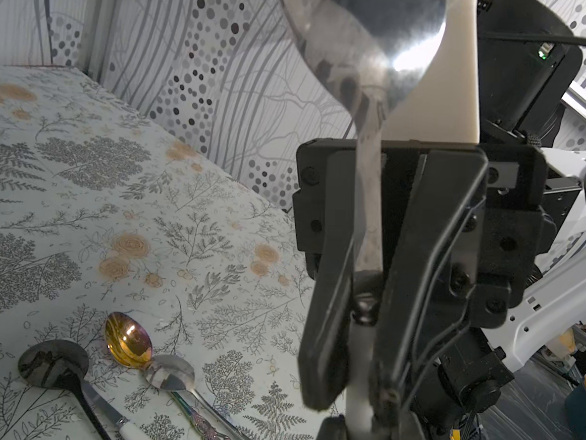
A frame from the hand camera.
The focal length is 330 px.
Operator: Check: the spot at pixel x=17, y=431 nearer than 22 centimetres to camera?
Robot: No
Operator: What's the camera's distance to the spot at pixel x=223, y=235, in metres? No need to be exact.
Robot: Approximately 0.54 metres.
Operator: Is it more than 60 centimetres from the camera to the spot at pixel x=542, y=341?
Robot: No
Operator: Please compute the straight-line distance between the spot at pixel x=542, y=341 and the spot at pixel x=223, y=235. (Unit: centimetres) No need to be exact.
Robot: roughly 45 centimetres
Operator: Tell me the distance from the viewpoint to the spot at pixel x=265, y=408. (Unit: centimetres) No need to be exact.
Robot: 36 centimetres from the camera.
